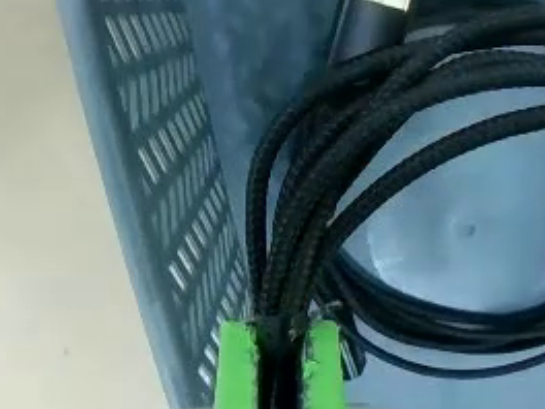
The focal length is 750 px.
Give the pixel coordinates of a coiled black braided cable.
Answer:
(477,91)

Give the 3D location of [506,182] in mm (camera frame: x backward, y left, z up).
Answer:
(-314, -102, 9)

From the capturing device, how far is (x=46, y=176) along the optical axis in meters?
0.32

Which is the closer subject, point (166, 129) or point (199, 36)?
point (166, 129)

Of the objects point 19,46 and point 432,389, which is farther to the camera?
point 432,389

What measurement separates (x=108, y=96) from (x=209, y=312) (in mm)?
92

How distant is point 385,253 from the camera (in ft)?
1.07

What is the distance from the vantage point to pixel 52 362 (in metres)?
0.35

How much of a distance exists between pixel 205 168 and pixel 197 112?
23 mm

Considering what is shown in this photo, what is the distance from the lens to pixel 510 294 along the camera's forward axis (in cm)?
33.0

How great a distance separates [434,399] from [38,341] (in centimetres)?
19.3

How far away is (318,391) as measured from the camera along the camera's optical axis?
124 millimetres

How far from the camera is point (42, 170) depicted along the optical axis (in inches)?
12.59

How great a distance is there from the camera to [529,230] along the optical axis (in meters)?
0.32

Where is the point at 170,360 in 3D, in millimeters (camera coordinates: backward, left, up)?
(-206, 29, -44)

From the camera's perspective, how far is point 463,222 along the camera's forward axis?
32.0 cm

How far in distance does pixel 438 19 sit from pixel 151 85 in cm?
12.8
